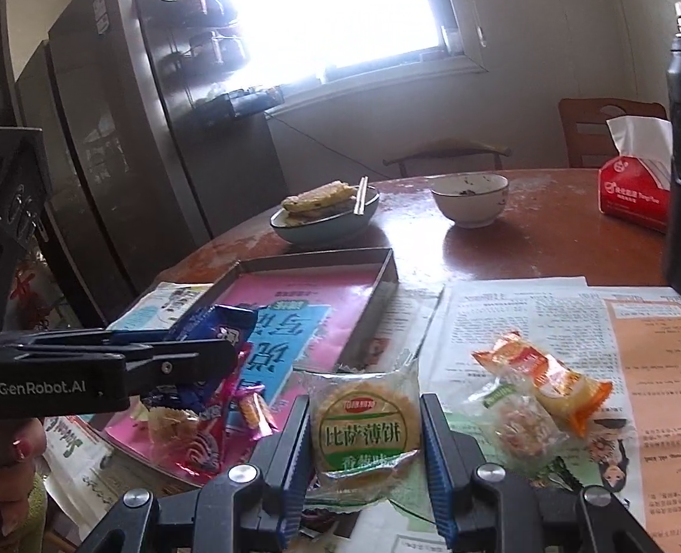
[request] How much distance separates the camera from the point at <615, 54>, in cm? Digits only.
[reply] 87.6
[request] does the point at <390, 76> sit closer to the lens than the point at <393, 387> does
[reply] no
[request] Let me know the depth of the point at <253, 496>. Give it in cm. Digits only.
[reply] 6.8
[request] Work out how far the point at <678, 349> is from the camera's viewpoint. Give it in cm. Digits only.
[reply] 19.2
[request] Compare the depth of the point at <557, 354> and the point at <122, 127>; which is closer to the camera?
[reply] point at <557, 354>
